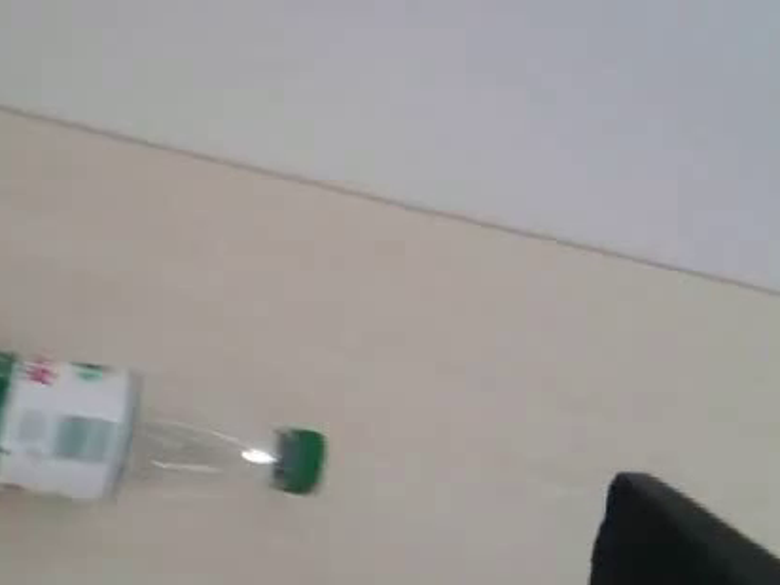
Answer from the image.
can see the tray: N
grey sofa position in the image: Not visible
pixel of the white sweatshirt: Not visible
